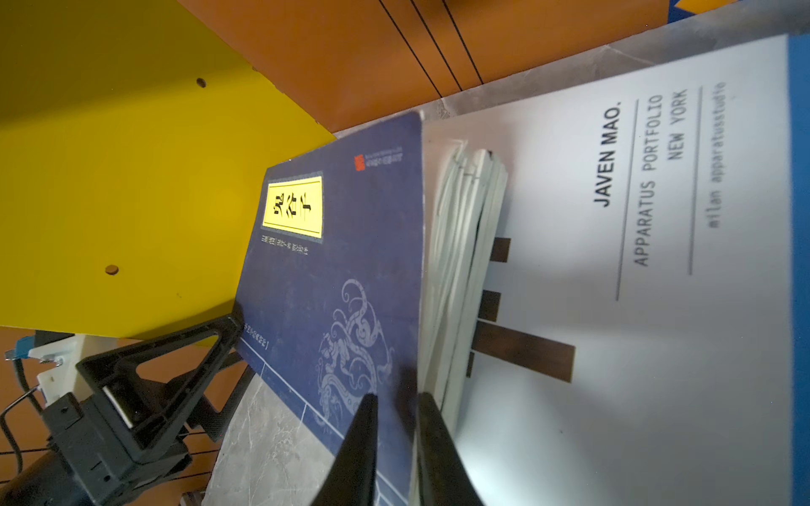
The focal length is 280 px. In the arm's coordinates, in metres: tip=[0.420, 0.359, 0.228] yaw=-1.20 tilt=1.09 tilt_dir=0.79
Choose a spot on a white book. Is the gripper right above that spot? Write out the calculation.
White book: at (613, 306)
Going straight down, the gripper lands at: (399, 407)
Offset right in the picture ≈ 0.068 m
Offset up in the picture ≈ 0.029 m
Picture right, in the arm's axes = (cos(yaw), sin(yaw)) = (cos(-1.20), sin(-1.20)) = (0.362, -0.932)
Picture up, in the arm's axes = (-sin(yaw), cos(yaw)) = (0.932, 0.362)
Move = offset right × picture right + offset up × picture up = 0.068 × (0.362, -0.932) + 0.029 × (0.932, 0.362) = (0.052, -0.053) m
New position = tip + move = (0.420, 0.359) + (0.052, -0.053) = (0.472, 0.306) m
Length of the move = √(0.052² + (-0.053)²) = 0.074 m
Lined up (within 0.02 m)? 0.074 ≥ 0.02, so no
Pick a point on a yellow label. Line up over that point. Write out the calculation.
Yellow label: at (293, 207)
Going straight down, the gripper lands at: (399, 407)
Offset right in the picture ≈ -0.075 m
Offset up in the picture ≈ 0.104 m
Picture right, in the arm's axes = (cos(yaw), sin(yaw)) = (cos(-1.20), sin(-1.20)) = (0.362, -0.932)
Picture up, in the arm's axes = (-sin(yaw), cos(yaw)) = (0.932, 0.362)
Move = offset right × picture right + offset up × picture up = -0.075 × (0.362, -0.932) + 0.104 × (0.932, 0.362) = (0.070, 0.108) m
New position = tip + move = (0.420, 0.359) + (0.070, 0.108) = (0.490, 0.467) m
Length of the move = √(0.070² + 0.108²) = 0.129 m
Lined up before moving (within 0.02 m)? 0.129 ≥ 0.02, so no
